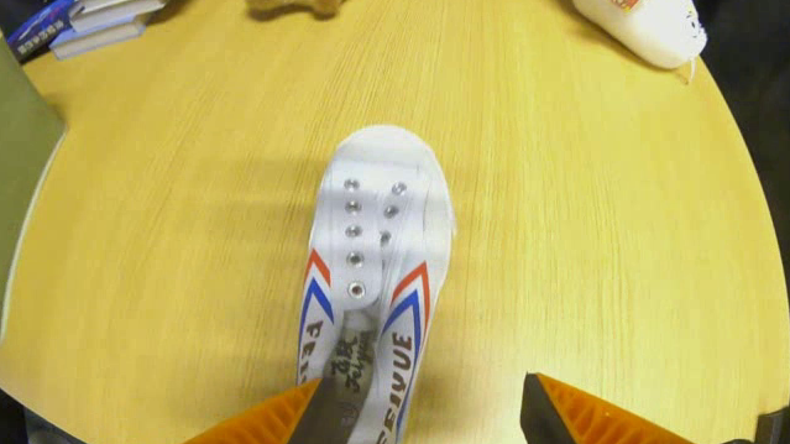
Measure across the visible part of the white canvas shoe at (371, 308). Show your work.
Actual size ≈ 6.8 cm
Opposite edges: (303, 298), (430, 318)
Size in pixels = √((430 - 303)² + (318 - 298)²) = 129 px
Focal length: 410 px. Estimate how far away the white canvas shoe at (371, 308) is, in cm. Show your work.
Depth = focal length × actual size / size in pixels = 410 × 6.8 / 129 = 21.6 cm
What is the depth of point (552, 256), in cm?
27.0
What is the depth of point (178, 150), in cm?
29.4
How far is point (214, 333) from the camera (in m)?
0.232
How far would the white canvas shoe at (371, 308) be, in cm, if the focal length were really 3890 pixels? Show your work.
Depth = focal length × actual size / size in pixels = 3890 × 6.8 / 129 = 205.1 cm
